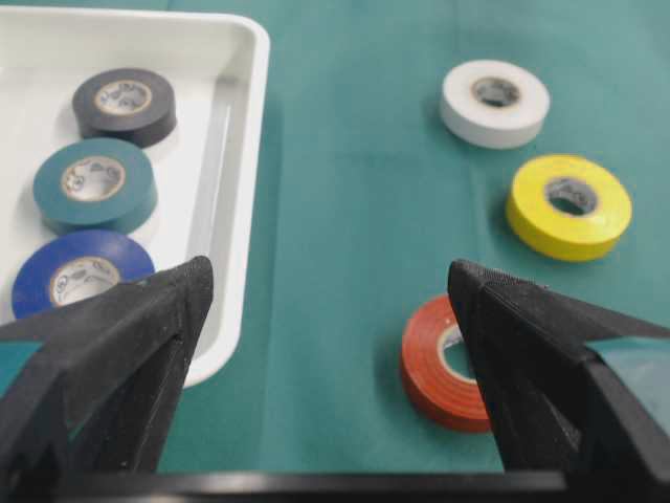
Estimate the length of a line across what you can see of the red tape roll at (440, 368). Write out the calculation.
Actual size ≈ 6.4 cm
Opposite edges: (415, 311), (455, 429)
Size in pixels = √((455 - 415)² + (429 - 311)²) = 125 px
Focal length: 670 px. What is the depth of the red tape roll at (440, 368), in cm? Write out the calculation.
Depth = focal length × actual size / size in pixels = 670 × 6.4 / 125 = 34.3 cm
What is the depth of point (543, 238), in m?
0.40
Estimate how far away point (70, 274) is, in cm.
36.6
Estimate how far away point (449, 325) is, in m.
0.36
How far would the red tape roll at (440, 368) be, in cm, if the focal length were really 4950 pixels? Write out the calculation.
Depth = focal length × actual size / size in pixels = 4950 × 6.4 / 125 = 253.4 cm
